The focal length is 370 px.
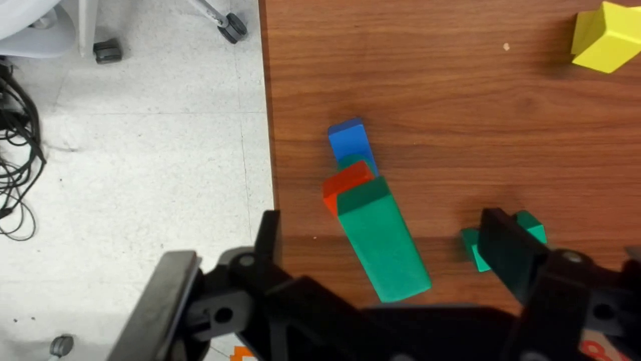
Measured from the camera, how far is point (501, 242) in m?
0.145

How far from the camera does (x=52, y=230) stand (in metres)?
1.226

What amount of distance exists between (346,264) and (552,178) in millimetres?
197

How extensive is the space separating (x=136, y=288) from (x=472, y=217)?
127.1 cm

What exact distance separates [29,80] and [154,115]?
1.207 ft

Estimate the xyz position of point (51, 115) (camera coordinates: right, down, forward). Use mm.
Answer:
(-793, -195, 1085)

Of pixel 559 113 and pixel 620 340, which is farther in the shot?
pixel 559 113

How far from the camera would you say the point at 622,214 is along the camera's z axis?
1.058 feet

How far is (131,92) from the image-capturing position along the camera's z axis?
1046 millimetres

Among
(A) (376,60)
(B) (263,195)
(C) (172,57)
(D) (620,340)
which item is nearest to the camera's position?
(D) (620,340)

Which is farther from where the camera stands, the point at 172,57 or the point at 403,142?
the point at 172,57

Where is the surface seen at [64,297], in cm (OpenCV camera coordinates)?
(-91.9, 41.9, 132.2)

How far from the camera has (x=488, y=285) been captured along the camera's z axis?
1.165ft

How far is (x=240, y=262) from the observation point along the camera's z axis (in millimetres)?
112

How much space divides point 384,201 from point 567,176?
22.9 centimetres

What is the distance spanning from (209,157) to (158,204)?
23.9 centimetres

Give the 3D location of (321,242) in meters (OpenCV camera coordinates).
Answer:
(0.001, 0.058, 0.349)

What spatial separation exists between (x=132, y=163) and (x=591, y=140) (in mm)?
1138

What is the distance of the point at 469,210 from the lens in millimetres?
330

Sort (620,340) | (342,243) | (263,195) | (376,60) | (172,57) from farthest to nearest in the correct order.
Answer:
(263,195), (172,57), (342,243), (376,60), (620,340)

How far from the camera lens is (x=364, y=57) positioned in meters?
0.290

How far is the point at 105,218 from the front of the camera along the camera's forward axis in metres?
1.193

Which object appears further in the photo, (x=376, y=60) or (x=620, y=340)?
(x=376, y=60)
